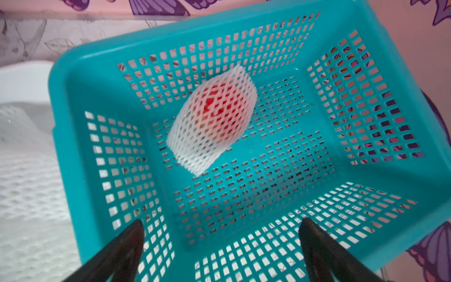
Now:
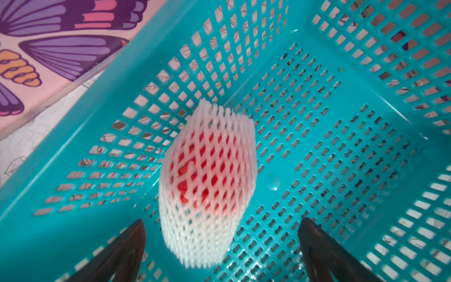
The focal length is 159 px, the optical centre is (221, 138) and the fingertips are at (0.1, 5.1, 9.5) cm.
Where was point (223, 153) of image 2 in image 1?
[239, 96]
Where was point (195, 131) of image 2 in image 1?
[228, 77]
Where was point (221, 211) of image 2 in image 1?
[224, 127]
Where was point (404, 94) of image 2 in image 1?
[342, 138]
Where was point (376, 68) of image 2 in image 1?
[333, 117]
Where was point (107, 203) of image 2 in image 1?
[140, 98]
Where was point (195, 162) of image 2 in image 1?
[223, 91]
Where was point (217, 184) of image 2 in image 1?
[229, 110]
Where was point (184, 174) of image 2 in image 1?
[213, 94]
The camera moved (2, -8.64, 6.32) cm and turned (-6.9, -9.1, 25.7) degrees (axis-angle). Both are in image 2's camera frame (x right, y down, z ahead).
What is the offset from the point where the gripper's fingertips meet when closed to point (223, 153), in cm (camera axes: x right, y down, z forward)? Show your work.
Match in image 1: (239, 96)
Lens distortion: small, but non-square pixels can throw off triangulation
Depth ≈ 11.1 cm
Right of the camera = (x - centre x) * depth / focal length = (223 - 221) * 11.1 / 159 = 0.1 cm
Down from the camera = (y - centre y) * depth / focal length = (153 - 138) * 11.1 / 159 = 1.0 cm
From the fingertips = (right, down, depth) - fingertips = (0.1, 1.0, 11.1) - (0.1, 5.1, 9.5) = (0.0, -4.1, 1.6) cm
If I closed now, would that point be between the fingertips? no
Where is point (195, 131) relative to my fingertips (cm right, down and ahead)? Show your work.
Match in image 1: (228, 77)
Lens distortion: small
Corrected for the turn = (228, 77) rotated by (6.9, 9.1, -25.7) degrees = (220, 52)
Shift in y = 52 - 131 = -79 px
Pixels from centre = 52 - 138 = -86 px
Depth = (focal length * move down - pixels from centre * move ahead) / shift = (159 * (-8.64) - (-86) * 6.32) / (-79) = (-1373.76 - (-543.52)) / (-79) = -830.24 / (-79) = 10.5 cm
Right of the camera = (x - centre x) * depth / focal length = (195 - 221) * 10.5 / 159 = -1.7 cm
Down from the camera = (y - centre y) * depth / focal length = (131 - 138) * 10.5 / 159 = -0.5 cm
From the fingertips = (right, down, depth) - fingertips = (-1.7, -0.5, 10.5) - (0.1, 5.1, 9.5) = (-1.8, -5.6, 1.0) cm
If I closed now, would that point be between the fingertips? no
